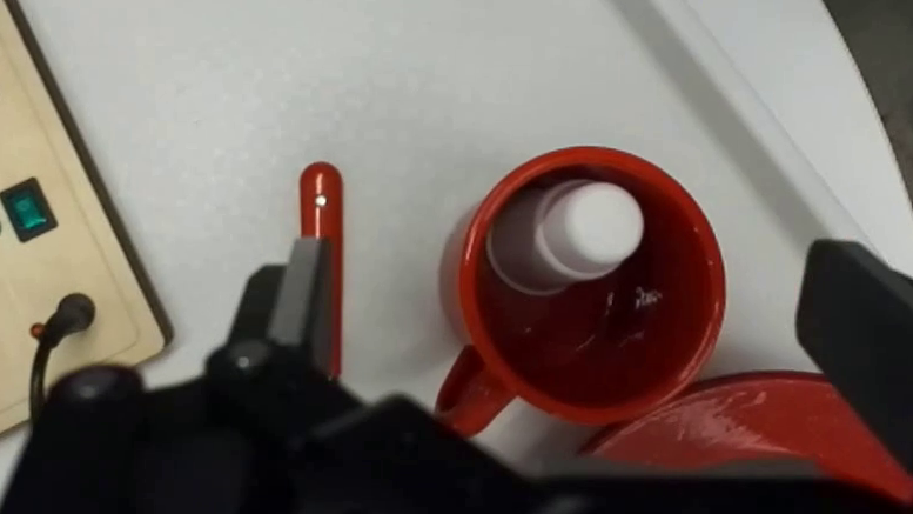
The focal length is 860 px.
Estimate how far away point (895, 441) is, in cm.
13.4
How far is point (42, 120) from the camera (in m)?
0.34
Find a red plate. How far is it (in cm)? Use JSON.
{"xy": [772, 413], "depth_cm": 35.8}
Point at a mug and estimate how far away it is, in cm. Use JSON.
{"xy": [595, 348], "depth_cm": 35.4}
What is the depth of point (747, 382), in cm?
35.7
